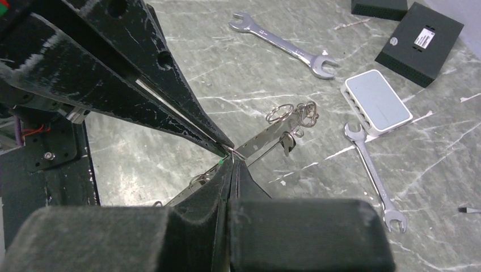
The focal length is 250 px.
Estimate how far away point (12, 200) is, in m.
0.34
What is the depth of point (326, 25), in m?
0.48
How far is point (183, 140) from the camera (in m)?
0.39
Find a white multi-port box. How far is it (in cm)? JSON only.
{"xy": [383, 113], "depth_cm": 38.8}
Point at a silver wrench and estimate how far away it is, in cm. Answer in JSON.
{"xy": [313, 60], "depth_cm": 44.2}
